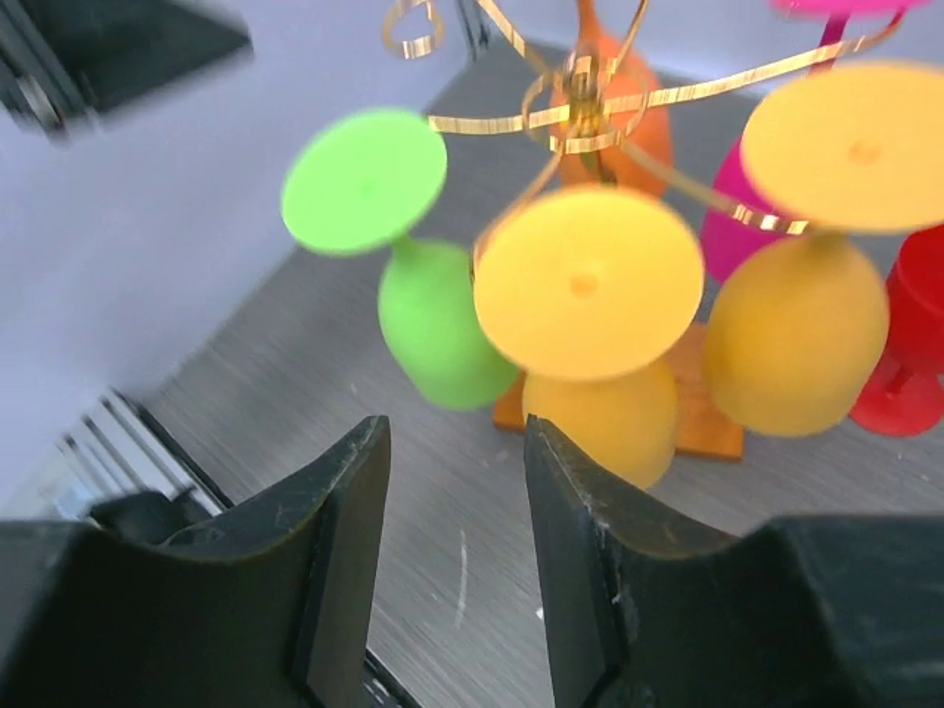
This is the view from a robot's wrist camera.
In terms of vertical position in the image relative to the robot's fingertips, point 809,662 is further down.
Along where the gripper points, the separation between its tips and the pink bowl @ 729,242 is 199 millimeters.
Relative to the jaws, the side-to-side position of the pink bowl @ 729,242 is 164 millimeters right.
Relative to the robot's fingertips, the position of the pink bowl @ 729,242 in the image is higher.
